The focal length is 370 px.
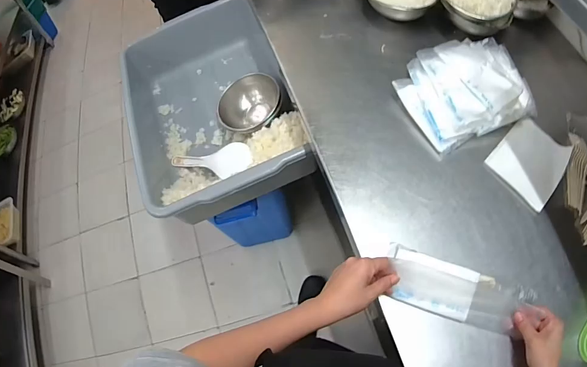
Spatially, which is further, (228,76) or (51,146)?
(51,146)

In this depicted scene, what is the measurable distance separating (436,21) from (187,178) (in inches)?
27.86

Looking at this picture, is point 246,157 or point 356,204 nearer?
point 356,204

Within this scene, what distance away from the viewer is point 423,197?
0.560 metres

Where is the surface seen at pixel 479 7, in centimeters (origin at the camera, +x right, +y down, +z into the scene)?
(35.0, -33.1, 57.9)

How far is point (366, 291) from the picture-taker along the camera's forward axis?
450 millimetres

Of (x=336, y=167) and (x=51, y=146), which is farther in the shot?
(x=51, y=146)

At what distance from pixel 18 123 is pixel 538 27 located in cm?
236.3

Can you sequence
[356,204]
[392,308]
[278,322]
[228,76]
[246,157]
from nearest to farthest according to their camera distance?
[278,322]
[392,308]
[356,204]
[246,157]
[228,76]

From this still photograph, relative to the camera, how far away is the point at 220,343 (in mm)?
399

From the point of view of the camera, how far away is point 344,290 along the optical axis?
0.443 metres

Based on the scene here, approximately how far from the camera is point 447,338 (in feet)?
1.511

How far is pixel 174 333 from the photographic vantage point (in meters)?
1.298

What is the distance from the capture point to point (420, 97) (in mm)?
601

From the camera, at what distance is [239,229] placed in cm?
124.0

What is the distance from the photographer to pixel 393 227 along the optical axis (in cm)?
54.5

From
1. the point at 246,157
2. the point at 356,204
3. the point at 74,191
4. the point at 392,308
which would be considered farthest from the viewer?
the point at 74,191

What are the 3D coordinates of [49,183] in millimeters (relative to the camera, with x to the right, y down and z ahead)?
(-1298, -3, 1673)

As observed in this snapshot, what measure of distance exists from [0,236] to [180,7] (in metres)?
1.308

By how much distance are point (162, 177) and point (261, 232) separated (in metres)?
0.494

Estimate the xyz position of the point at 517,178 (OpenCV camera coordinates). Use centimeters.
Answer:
(37.8, -0.9, 54.4)

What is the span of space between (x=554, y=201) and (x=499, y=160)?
0.124 m

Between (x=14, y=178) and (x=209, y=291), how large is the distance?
1236 mm
